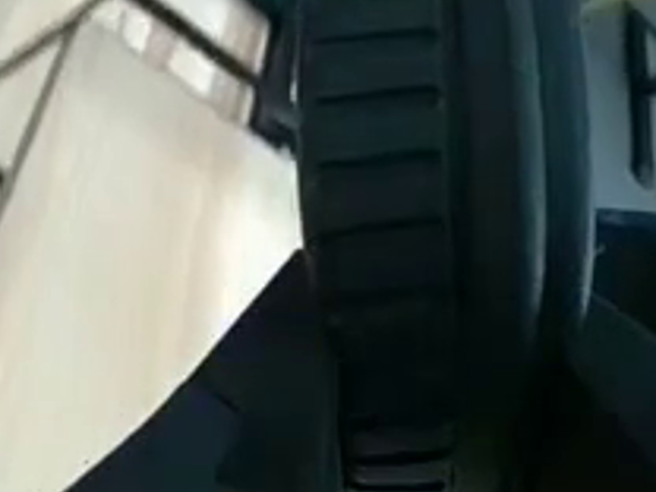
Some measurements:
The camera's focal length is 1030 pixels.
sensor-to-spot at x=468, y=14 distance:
3.4 in
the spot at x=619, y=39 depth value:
139.3 in
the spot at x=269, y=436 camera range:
2.7 in
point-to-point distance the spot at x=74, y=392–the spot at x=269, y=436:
13.3 in
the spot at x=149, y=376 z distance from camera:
16.5 in
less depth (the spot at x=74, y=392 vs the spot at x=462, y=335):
The spot at x=462, y=335
